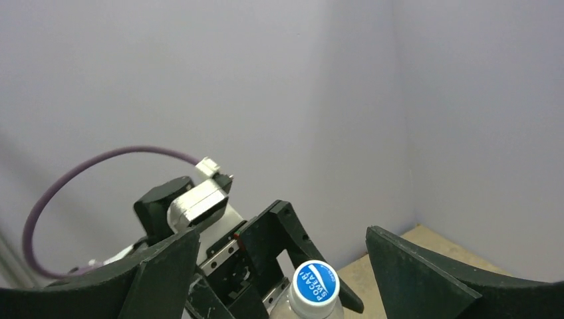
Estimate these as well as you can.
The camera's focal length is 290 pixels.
Taken left-right from the claw, the bottle at pixel 308,302 is located 1.5 cm to the right.
